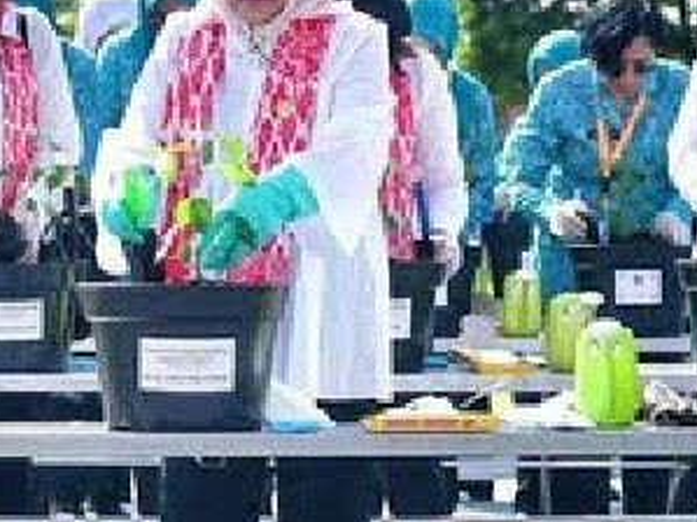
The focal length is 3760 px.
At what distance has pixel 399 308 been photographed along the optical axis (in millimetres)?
9017

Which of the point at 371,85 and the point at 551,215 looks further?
the point at 551,215

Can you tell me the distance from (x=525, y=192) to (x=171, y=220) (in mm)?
4788

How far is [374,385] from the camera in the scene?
6910 millimetres

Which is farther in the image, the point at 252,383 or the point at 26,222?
the point at 26,222

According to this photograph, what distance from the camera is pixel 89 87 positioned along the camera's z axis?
10881mm

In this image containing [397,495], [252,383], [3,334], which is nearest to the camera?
[252,383]

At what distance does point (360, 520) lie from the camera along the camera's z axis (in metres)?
6.74

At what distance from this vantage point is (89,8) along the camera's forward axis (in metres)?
13.1

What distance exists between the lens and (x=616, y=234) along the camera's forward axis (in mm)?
11259

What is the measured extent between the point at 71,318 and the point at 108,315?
195cm

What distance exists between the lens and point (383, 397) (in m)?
6.93

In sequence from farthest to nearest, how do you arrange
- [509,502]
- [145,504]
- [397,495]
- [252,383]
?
[509,502] → [145,504] → [397,495] → [252,383]

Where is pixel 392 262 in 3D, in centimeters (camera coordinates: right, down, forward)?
(11, 0, 903)

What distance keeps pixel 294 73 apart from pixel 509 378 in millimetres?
2177

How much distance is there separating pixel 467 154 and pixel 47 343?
541cm

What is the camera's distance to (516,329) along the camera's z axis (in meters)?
10.5

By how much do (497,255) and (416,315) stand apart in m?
5.59

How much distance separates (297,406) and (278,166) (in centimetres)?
41

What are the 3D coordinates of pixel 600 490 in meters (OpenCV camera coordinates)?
(0.73, 0.67, 10.92)

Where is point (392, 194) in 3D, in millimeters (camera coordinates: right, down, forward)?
(109, -163, 9233)

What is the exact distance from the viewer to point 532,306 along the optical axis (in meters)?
10.6
